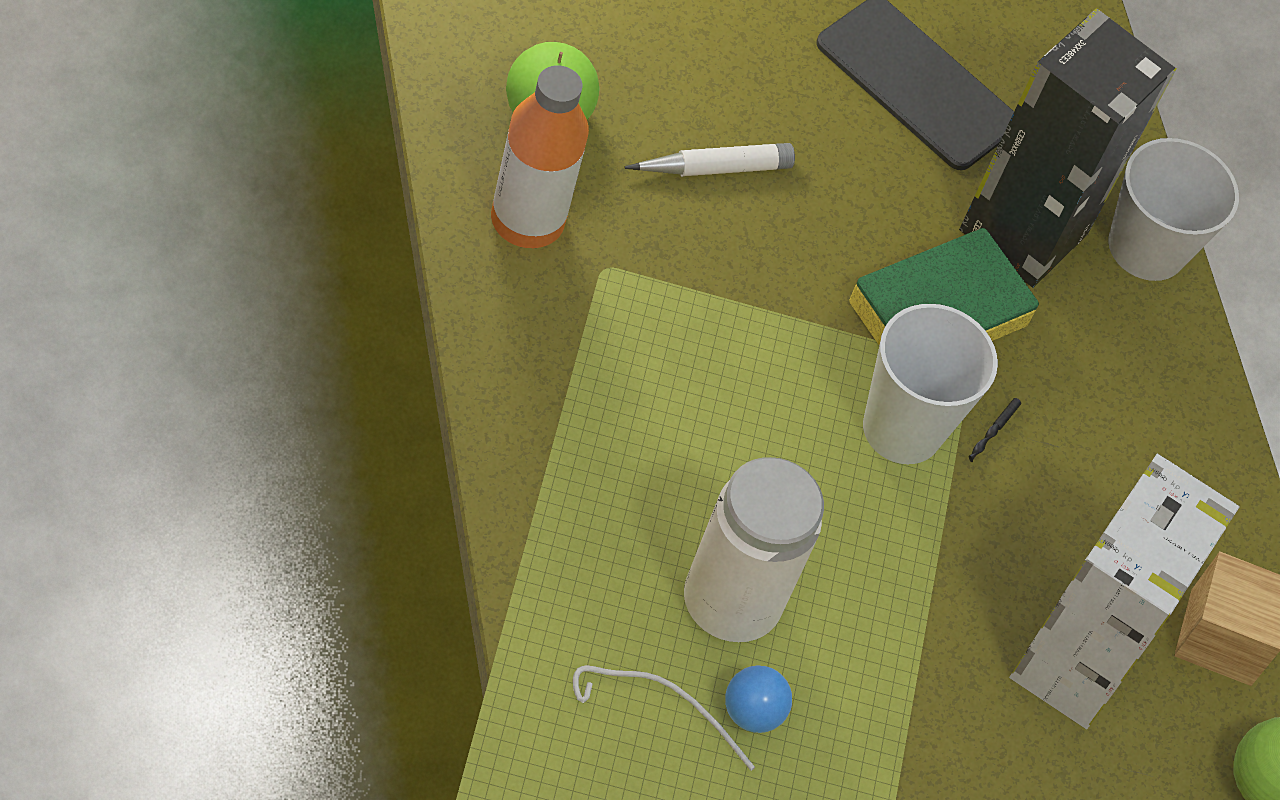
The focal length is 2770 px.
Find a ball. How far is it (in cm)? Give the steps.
Position in the image: (758, 699)
Endpoints: (725, 699), (791, 699)
Size in pixels = 791 - 725 = 66 px
True size ≈ 4.2 cm
Distance from the camera = focal length * true size / size in pixels = 2770 * 4.2 / 66 = 176.3 cm
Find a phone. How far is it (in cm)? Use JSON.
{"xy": [917, 82], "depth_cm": 208.3}
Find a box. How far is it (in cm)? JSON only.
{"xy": [1067, 144], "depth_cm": 189.1}
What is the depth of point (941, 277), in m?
1.964
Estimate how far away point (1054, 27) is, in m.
2.147
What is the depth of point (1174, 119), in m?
2.987
